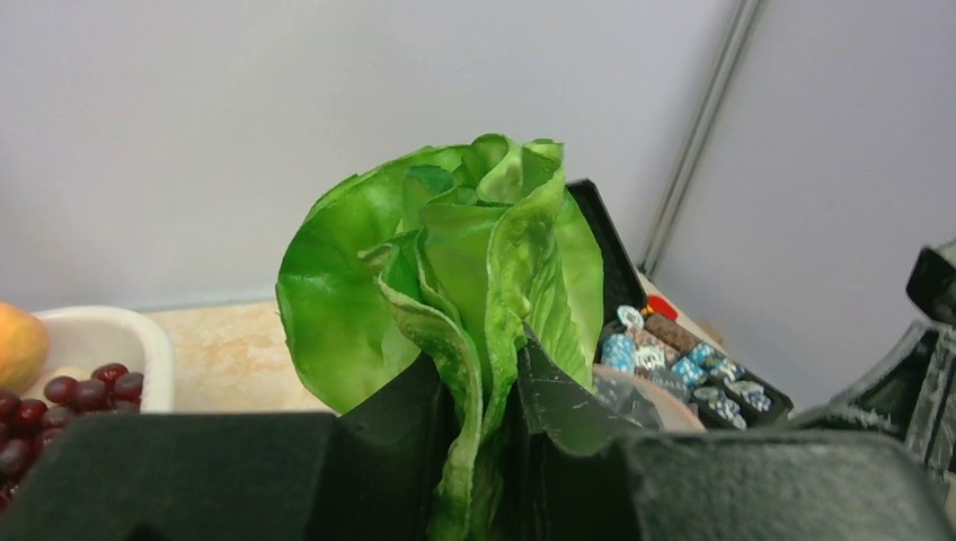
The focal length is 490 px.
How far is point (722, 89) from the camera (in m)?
0.76
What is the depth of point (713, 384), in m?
0.58
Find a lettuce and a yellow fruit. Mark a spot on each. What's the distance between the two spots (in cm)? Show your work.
Lettuce: pixel (443, 253), depth ≈ 10.8 cm
Yellow fruit: pixel (25, 338), depth ≈ 35.3 cm
Offset across the image ≈ 33.3 cm
Depth offset = 35.3 - 10.8 = 24.5 cm
Distance = √(offset across the image² + depth offset²) = √(33.3² + 24.5²) = 41.3 cm
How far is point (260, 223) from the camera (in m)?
0.63
